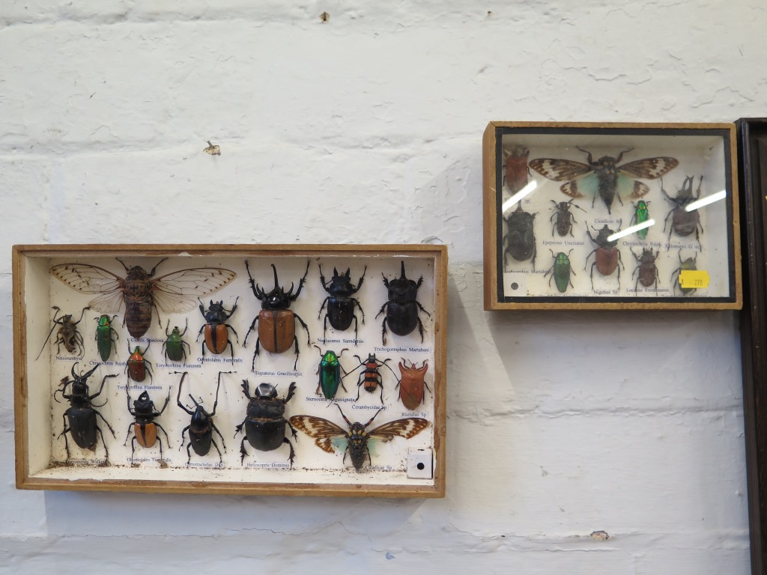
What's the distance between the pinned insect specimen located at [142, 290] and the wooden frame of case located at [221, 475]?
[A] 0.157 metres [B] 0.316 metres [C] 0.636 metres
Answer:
A
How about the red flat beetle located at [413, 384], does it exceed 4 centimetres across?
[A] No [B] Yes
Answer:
A
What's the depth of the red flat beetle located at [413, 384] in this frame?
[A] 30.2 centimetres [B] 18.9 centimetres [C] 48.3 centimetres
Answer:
C
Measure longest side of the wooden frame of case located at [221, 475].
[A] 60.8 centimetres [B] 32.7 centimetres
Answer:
B
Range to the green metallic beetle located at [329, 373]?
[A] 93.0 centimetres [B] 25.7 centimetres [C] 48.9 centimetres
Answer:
C
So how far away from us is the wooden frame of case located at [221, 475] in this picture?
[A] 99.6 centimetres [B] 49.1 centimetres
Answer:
B
